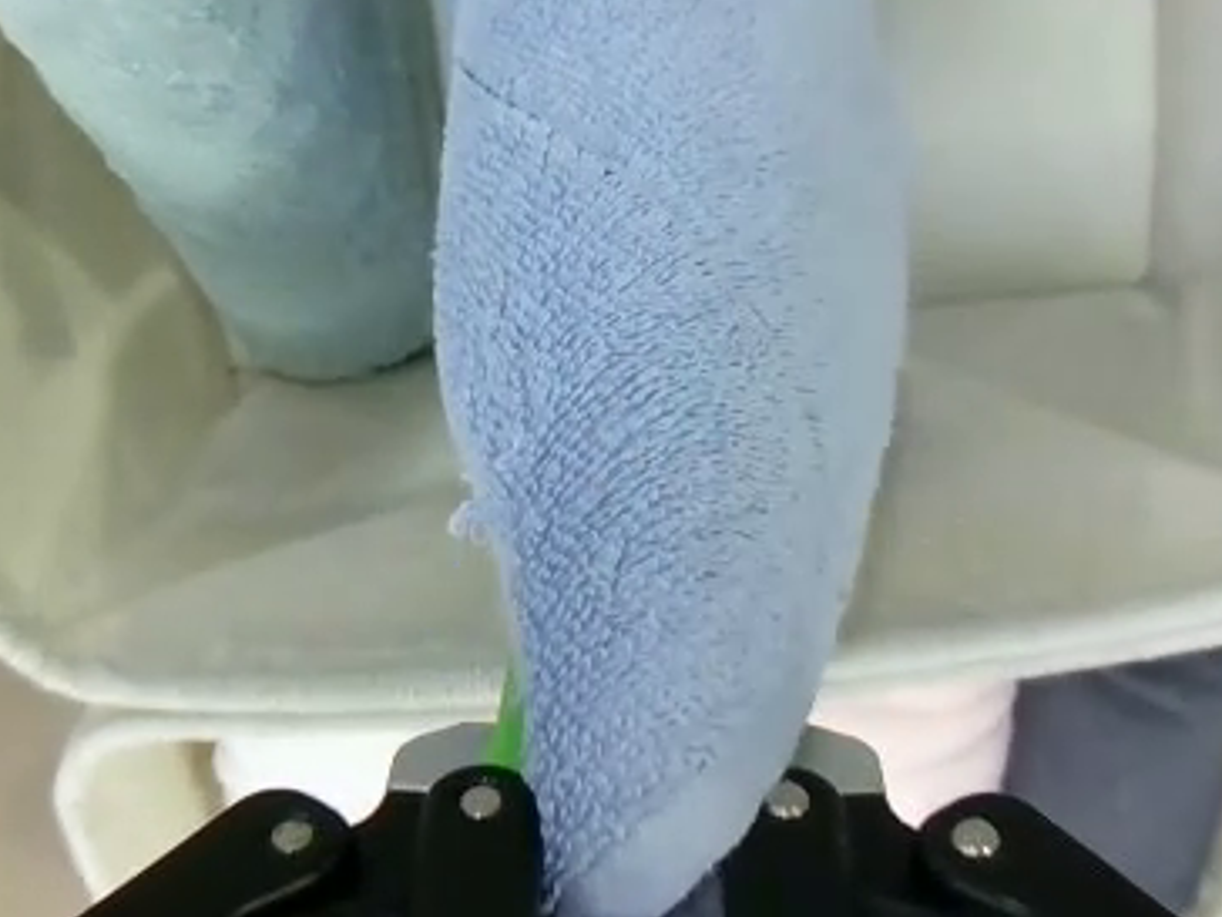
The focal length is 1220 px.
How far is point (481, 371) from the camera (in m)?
0.132
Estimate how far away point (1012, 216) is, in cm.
30.6
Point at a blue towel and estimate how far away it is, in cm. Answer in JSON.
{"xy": [669, 270], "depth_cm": 12.9}
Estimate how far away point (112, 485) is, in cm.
25.7
